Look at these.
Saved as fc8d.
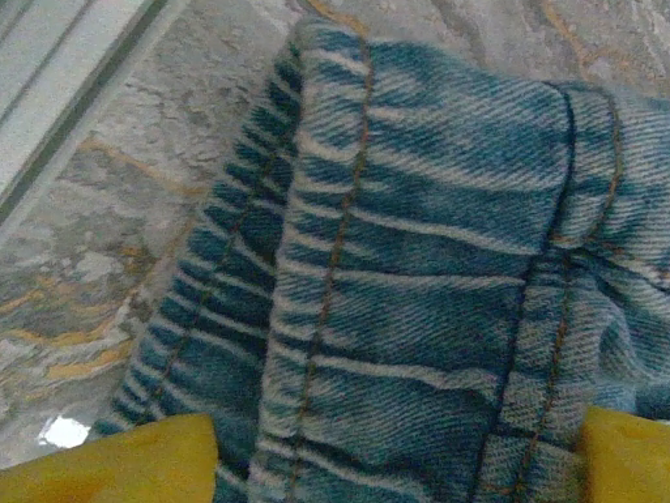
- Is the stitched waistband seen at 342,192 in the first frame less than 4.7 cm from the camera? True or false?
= false
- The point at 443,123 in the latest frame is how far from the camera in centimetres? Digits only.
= 8.0
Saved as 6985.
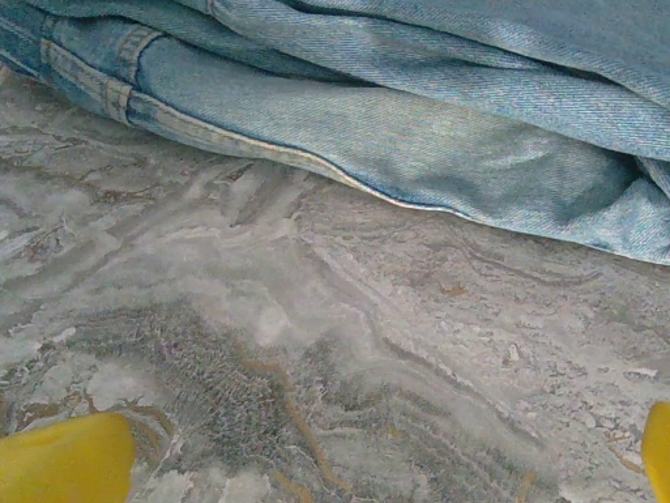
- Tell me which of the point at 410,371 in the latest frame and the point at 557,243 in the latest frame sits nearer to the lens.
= point at 410,371 in the latest frame
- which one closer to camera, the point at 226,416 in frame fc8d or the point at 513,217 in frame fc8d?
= point at 513,217 in frame fc8d
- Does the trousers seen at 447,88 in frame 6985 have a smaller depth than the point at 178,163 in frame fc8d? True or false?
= false
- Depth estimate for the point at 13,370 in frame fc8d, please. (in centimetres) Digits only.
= 11.7
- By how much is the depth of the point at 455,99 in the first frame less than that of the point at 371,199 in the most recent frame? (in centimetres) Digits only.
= 13.3
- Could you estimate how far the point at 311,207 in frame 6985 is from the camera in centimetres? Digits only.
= 21.4
